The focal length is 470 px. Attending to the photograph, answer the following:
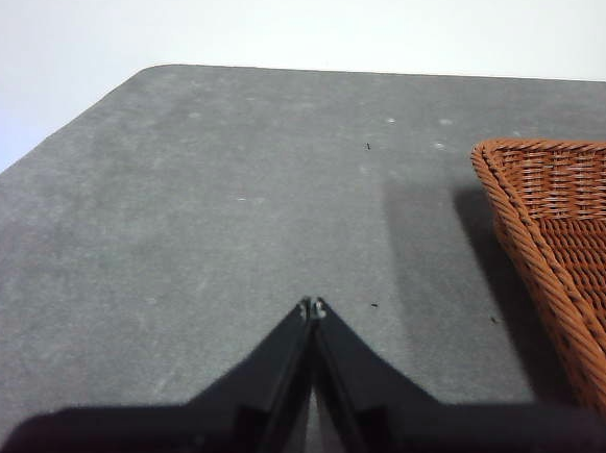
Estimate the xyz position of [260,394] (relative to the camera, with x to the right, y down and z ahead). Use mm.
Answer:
(-7, 29, 82)

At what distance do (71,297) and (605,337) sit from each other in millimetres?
293

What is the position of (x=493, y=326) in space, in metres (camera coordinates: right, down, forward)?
(0.116, 0.061, 0.287)

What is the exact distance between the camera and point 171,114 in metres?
0.562

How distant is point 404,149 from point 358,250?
0.607ft

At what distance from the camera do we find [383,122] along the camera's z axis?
1.815ft

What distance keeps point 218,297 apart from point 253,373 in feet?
0.719

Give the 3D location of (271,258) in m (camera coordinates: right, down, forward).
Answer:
(-0.022, 0.023, 0.337)

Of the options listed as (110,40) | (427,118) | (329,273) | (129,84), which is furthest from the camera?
(110,40)

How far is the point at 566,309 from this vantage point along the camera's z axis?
0.215 m

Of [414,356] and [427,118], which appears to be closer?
[414,356]

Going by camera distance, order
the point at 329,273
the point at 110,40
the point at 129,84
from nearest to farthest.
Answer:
1. the point at 329,273
2. the point at 129,84
3. the point at 110,40

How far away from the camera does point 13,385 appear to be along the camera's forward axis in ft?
0.812

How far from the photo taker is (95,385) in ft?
0.815

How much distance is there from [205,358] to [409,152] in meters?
0.313

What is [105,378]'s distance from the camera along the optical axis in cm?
25.2

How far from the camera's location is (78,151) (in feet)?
1.546

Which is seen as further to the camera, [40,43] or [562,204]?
[40,43]

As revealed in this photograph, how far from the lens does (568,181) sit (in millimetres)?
365

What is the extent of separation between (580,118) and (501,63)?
175 millimetres

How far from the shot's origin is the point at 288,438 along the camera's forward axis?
0.092m

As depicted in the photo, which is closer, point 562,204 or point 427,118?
point 562,204

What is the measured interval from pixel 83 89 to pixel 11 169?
0.358 meters
